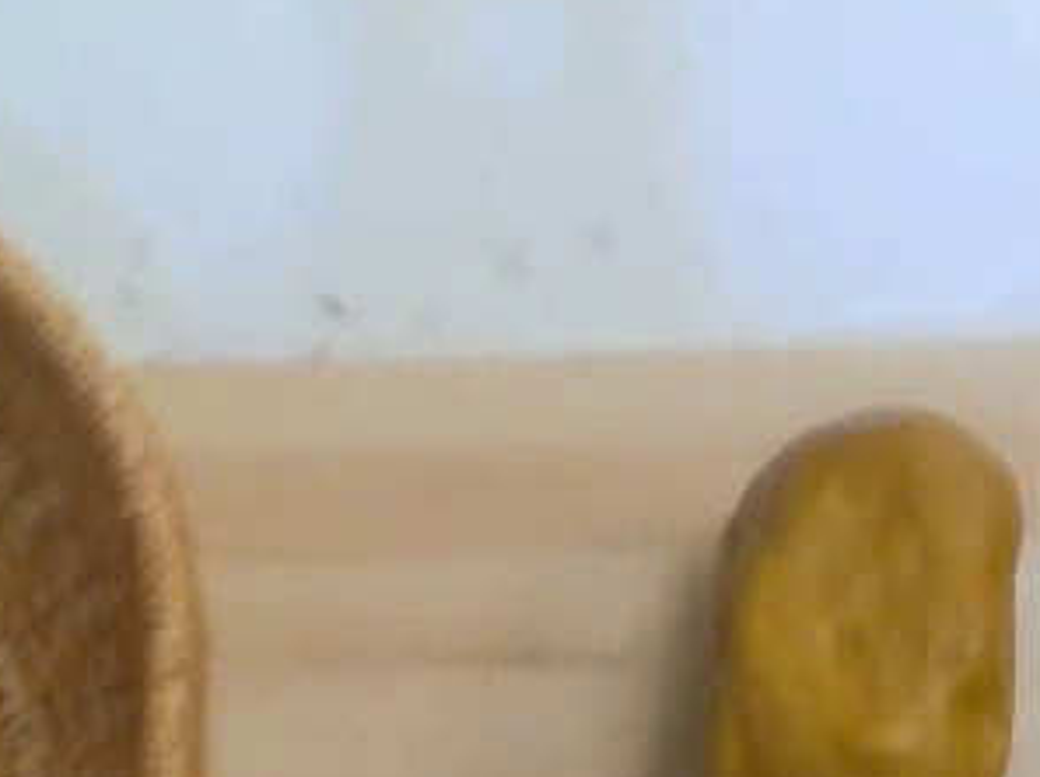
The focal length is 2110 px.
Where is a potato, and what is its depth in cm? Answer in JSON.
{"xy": [866, 663], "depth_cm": 38.1}
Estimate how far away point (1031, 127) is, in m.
0.48
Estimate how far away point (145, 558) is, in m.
0.34
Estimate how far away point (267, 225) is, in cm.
47.6
